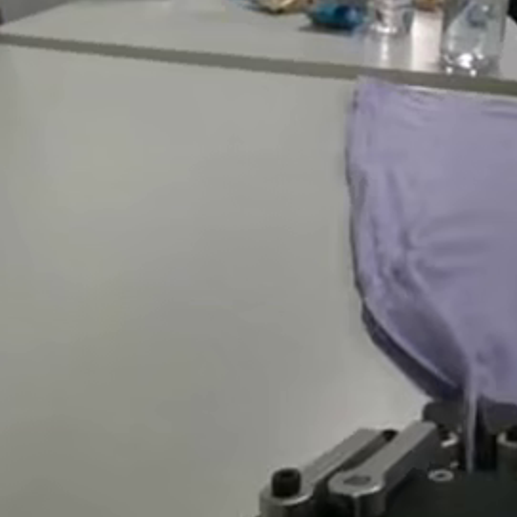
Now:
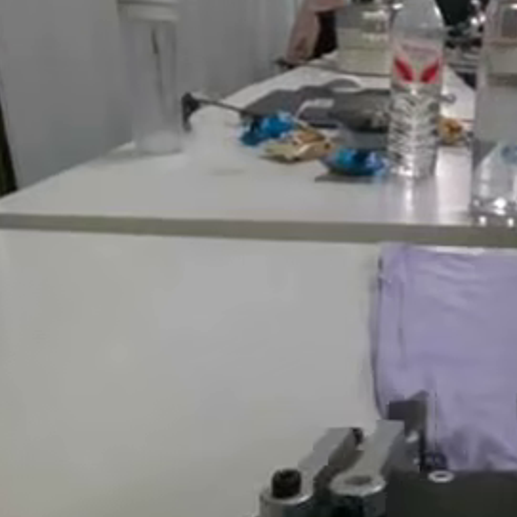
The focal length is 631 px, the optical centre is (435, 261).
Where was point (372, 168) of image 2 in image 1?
[352, 23]
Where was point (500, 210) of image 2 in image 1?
[466, 63]
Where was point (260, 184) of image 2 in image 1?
[246, 29]
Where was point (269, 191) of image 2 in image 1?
[256, 35]
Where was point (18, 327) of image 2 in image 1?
[52, 117]
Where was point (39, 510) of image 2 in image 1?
[100, 220]
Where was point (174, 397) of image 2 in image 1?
[189, 167]
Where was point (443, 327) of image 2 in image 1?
[405, 139]
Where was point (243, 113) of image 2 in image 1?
out of view
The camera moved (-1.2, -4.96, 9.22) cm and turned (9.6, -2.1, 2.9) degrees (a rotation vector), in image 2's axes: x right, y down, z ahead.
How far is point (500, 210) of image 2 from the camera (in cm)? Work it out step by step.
Same point in image 1: (466, 63)
Lens distortion: small
Without the rotation = (466, 63) rotated by (-9.6, 2.1, -2.9) degrees = (481, 172)
Parallax in y = 172 − 210 = -38 px
Pixels from centre = 172 − 261 = -89 px
Depth = (focal length × move down − pixels from centre × move ahead) ÷ parallax = (631 × (-4.96) − (-89) × 9.22) ÷ (-38) = (-3129.76 − (-820.58)) ÷ (-38) = -2309.18 ÷ (-38) = 60.8 cm
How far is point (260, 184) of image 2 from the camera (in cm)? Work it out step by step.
Same point in image 1: (246, 29)
Lens distortion: small
Without the rotation = (246, 29) rotated by (-9.6, 2.1, -2.9) degrees = (270, 153)
Parallax in y = 153 − 184 = -31 px
Pixels from centre = 153 − 261 = -108 px
Depth = (focal length × move down − pixels from centre × move ahead) ÷ parallax = (631 × (-4.96) − (-108) × 9.22) ÷ (-31) = (-3129.76 − (-995.76)) ÷ (-31) = -2134 ÷ (-31) = 68.8 cm
